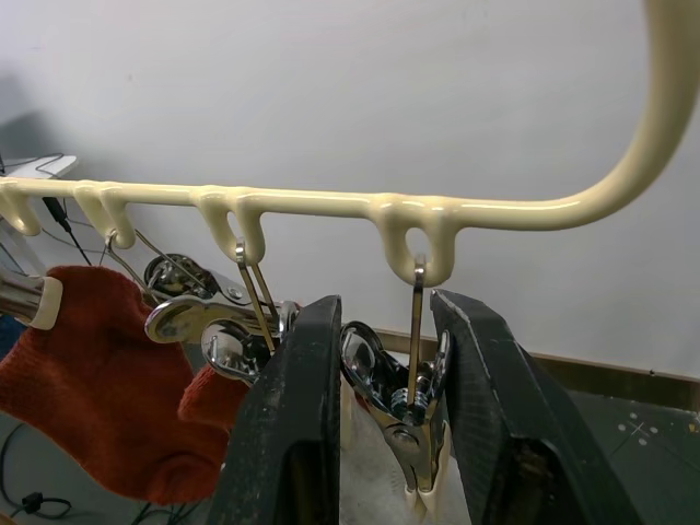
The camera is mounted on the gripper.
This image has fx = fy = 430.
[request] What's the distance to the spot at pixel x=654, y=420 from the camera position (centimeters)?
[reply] It's roughly 92.5 centimeters from the lens.
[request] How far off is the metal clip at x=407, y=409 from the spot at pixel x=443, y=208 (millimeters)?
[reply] Around 45 millimeters.
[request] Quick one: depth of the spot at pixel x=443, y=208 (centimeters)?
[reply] It's about 8.9 centimeters away.
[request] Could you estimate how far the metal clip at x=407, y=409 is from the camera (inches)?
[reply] The metal clip at x=407, y=409 sits about 3.7 inches away.
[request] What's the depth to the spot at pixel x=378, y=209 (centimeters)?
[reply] It's roughly 9.4 centimeters from the lens.
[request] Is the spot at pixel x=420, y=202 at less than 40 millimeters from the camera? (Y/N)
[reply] N
